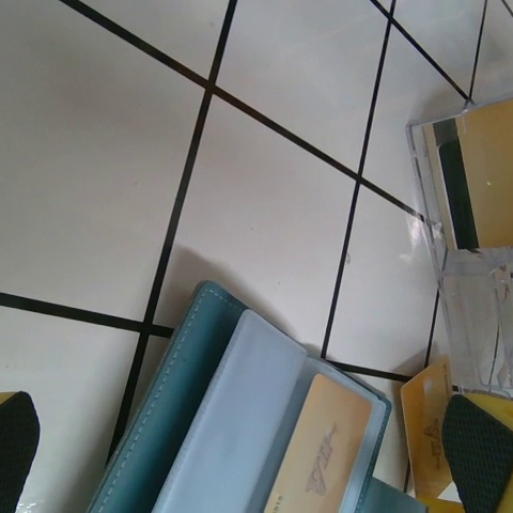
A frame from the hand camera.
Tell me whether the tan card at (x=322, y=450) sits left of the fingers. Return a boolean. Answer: false
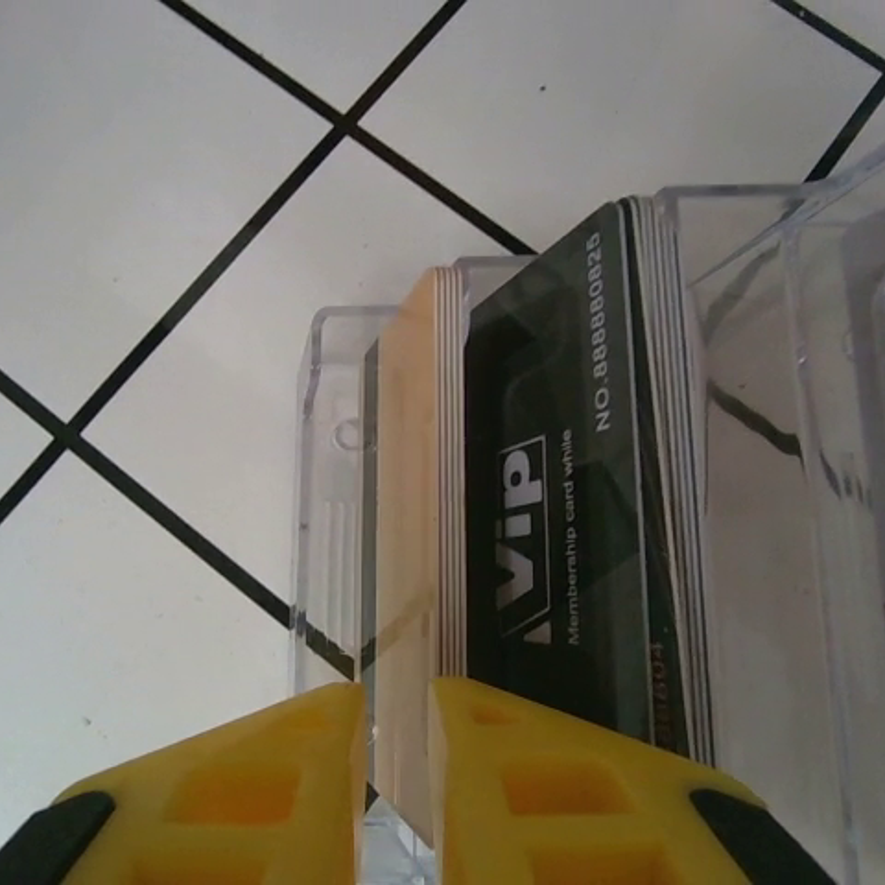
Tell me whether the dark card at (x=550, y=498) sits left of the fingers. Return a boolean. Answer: false
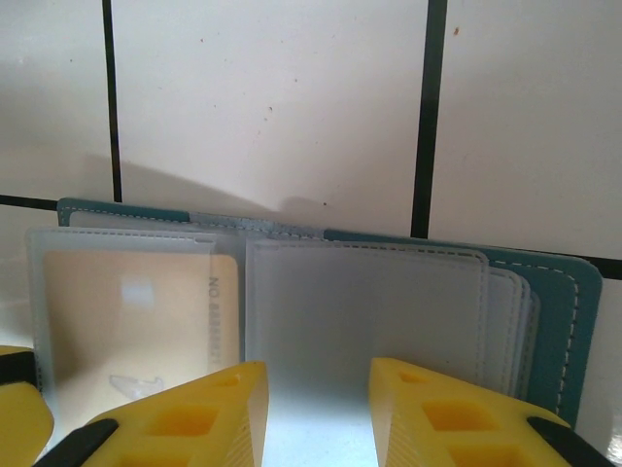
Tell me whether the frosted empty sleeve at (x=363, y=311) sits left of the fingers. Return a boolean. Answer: false
